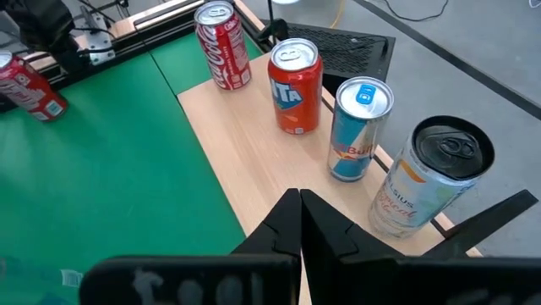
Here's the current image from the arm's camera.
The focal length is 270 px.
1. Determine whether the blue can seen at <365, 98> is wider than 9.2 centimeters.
nope
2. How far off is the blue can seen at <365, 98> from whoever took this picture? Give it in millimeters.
It's roughly 254 millimeters from the lens.
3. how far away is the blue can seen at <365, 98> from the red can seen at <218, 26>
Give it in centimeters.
I get 22.8 centimeters.
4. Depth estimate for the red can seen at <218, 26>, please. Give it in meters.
Approximately 0.365 meters.
